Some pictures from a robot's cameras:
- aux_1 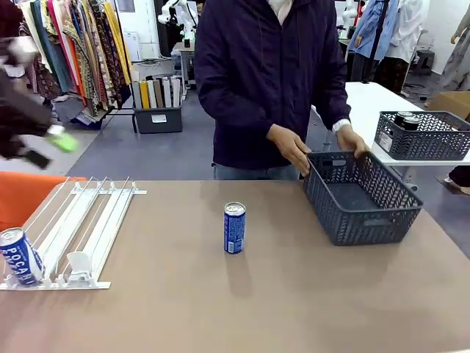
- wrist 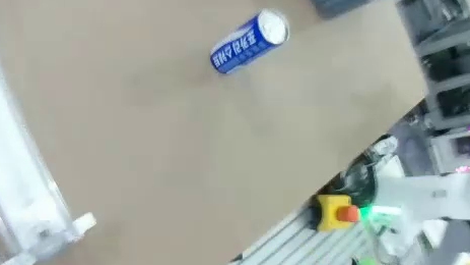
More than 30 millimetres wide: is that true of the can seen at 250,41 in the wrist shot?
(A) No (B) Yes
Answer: (B)
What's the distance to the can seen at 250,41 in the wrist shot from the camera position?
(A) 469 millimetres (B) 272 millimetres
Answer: (A)
